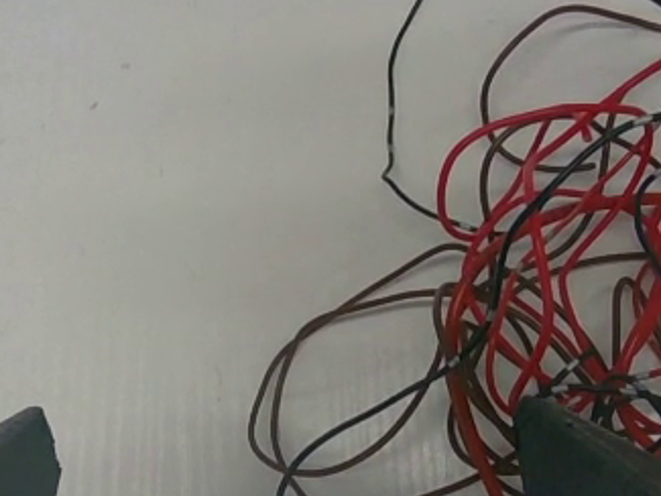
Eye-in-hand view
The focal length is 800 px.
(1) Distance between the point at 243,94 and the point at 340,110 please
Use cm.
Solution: Around 3.2 cm
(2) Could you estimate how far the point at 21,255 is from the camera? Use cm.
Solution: Around 25.6 cm
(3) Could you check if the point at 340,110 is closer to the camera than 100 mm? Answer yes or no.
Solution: No
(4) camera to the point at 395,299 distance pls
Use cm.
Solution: Around 22.4 cm
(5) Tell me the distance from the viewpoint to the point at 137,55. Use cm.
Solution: Around 26.6 cm
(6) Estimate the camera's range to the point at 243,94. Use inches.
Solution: Around 10.0 in
